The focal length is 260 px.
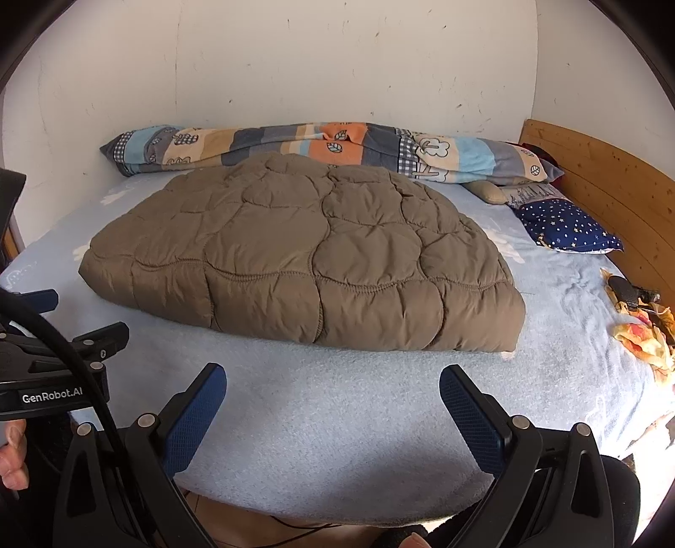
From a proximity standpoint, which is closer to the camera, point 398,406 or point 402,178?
point 398,406

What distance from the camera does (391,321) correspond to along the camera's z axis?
0.647 ft

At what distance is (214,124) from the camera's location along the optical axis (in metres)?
1.074

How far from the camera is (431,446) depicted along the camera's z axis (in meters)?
0.175

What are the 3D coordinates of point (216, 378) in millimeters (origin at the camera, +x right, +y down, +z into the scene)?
(-48, 36, 95)

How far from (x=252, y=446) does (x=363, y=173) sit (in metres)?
0.349

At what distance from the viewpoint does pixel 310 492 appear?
0.147 m

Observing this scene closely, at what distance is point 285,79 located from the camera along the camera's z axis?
0.927 meters

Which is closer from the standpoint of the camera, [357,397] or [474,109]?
[357,397]

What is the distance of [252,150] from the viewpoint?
75.2 cm

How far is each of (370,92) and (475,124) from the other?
55.6 centimetres

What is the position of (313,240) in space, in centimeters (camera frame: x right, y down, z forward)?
(-1.8, -4.5, 22.9)

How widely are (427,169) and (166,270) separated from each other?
0.794m

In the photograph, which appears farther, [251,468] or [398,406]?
[398,406]

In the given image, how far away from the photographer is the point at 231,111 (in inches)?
40.75

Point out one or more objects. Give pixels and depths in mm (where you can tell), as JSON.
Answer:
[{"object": "navy starred pillow", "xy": [570, 228]}, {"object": "wooden headboard", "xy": [612, 194]}, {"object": "patchwork striped quilt", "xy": [321, 148], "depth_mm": 740}, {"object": "light blue bed", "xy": [338, 405], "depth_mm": 203}, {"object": "brown quilted padded garment", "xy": [304, 253], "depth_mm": 218}]

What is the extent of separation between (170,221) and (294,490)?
293 millimetres

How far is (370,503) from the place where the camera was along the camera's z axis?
142 mm
